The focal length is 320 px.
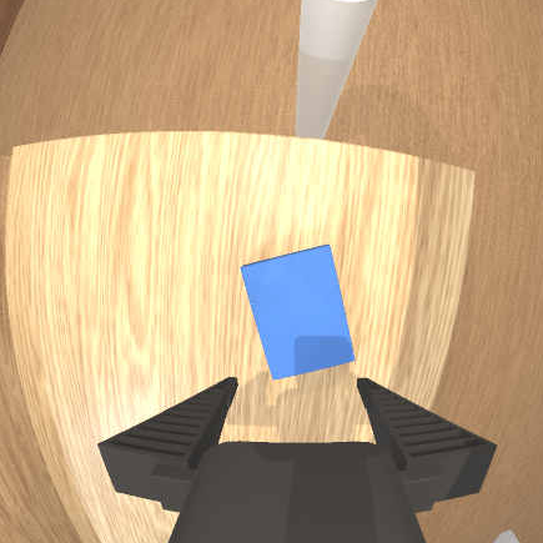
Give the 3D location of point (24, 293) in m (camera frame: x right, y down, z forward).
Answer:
(-0.322, 0.025, 0.324)

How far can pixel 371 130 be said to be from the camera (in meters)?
0.99

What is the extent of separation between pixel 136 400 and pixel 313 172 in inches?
12.53

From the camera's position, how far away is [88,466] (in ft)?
1.17

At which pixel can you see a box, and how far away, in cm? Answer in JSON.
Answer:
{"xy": [298, 311], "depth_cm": 28.2}

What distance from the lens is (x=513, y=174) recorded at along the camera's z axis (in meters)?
0.96

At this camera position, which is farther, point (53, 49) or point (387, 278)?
point (53, 49)

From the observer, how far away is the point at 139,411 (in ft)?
1.09

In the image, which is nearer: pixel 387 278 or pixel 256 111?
pixel 387 278

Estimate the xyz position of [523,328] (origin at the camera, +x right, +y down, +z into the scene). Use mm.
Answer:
(1090, 242, 1046)

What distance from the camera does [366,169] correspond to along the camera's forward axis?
0.28 meters

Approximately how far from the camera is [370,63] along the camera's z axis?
95.3cm

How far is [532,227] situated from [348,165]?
1230mm

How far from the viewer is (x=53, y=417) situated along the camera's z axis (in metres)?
0.35

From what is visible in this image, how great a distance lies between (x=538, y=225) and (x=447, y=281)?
3.881ft

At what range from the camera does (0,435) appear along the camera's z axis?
37.5cm

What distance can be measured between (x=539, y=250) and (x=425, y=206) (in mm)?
1214
